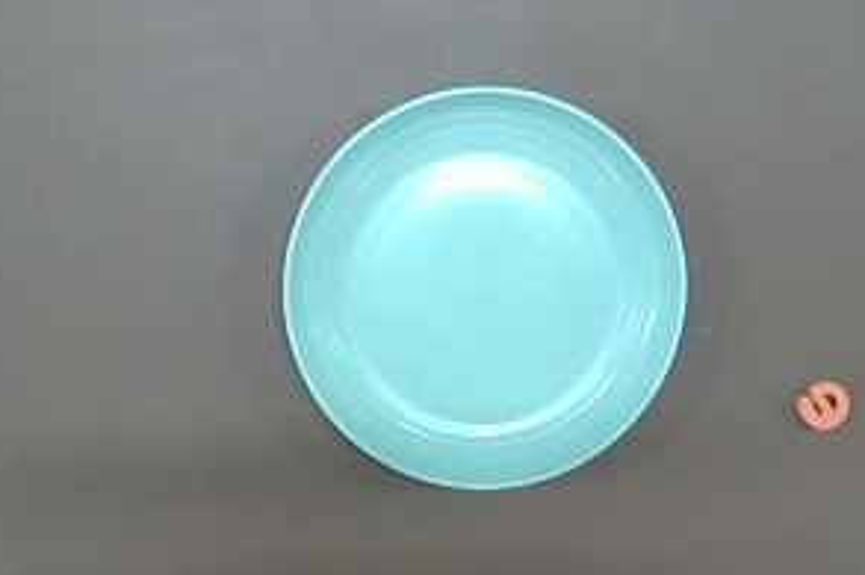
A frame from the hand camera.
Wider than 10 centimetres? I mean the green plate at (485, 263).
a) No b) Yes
b) Yes
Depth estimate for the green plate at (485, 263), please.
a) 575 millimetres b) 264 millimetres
a) 575 millimetres
